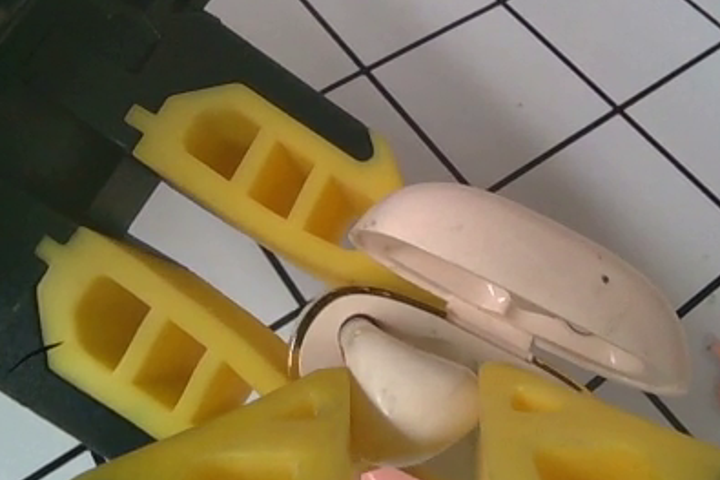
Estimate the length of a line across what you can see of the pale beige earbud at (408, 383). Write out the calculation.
Actual size ~ 1.3 cm
Edge pixels: (366, 396), (466, 367)
Apparent size = sqrt((466 - 366)**2 + (396 - 367)**2) = 104 px
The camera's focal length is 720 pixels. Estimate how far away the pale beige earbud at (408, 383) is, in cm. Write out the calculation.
Distance from the camera = focal length * actual size / apparent size = 720 * 1.3 / 104 = 9.0 cm
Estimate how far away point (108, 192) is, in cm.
12.5
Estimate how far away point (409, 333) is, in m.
0.107
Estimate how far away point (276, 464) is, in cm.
7.0
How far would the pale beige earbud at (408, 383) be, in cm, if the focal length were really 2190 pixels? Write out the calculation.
Distance from the camera = focal length * actual size / apparent size = 2190 * 1.3 / 104 = 27.4 cm
